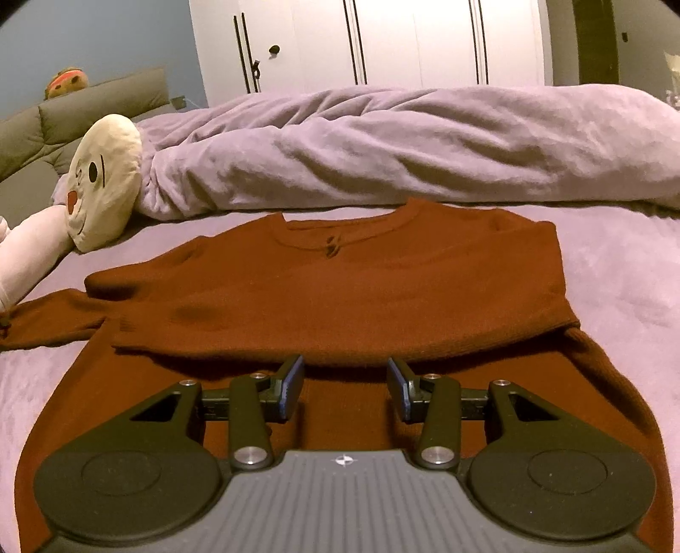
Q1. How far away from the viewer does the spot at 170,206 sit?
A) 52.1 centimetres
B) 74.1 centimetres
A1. A) 52.1 centimetres

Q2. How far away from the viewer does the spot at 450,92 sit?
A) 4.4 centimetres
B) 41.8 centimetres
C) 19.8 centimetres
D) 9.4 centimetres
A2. B) 41.8 centimetres

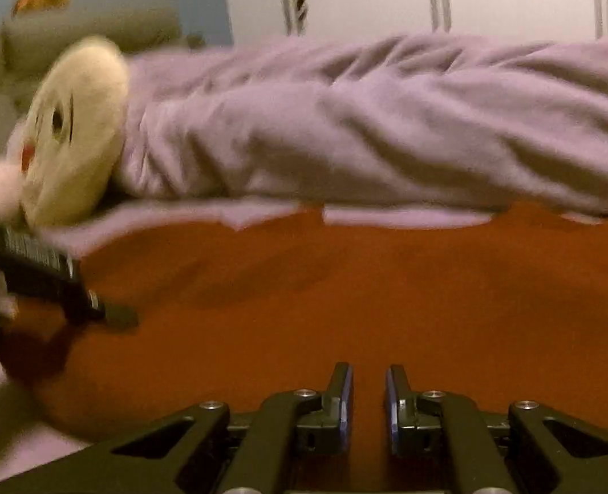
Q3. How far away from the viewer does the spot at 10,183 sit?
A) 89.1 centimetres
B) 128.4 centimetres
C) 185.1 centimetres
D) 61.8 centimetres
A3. D) 61.8 centimetres

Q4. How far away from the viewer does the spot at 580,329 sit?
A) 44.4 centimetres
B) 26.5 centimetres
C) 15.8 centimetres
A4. C) 15.8 centimetres

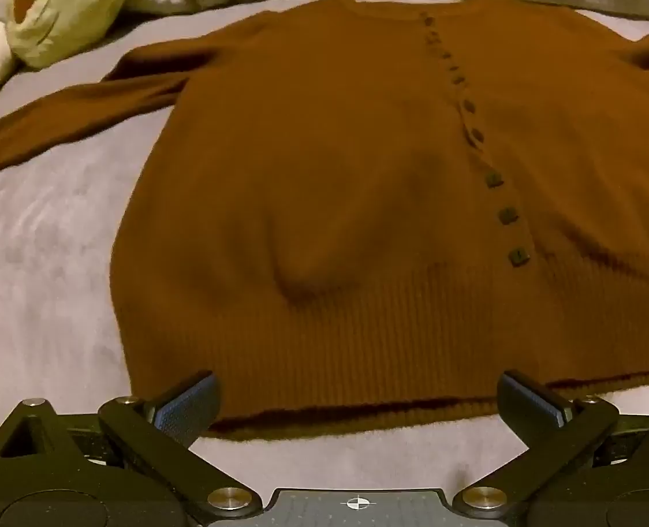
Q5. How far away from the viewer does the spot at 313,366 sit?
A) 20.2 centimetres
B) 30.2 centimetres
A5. A) 20.2 centimetres

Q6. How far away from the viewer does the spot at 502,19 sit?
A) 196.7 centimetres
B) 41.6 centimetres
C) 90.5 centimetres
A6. B) 41.6 centimetres

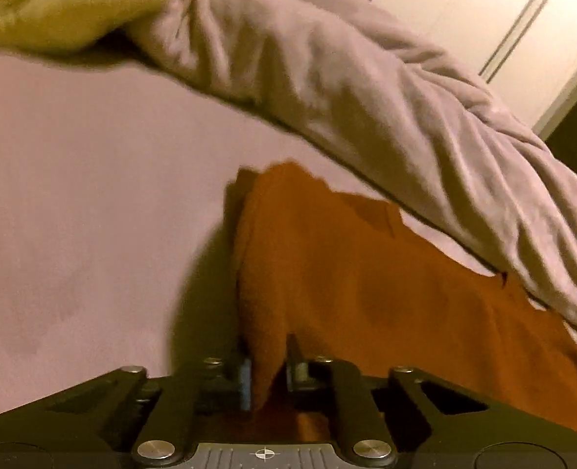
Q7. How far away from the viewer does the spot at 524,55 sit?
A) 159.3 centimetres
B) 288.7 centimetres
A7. A) 159.3 centimetres

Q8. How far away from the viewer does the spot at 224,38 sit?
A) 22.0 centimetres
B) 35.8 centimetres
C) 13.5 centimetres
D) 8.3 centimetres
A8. B) 35.8 centimetres

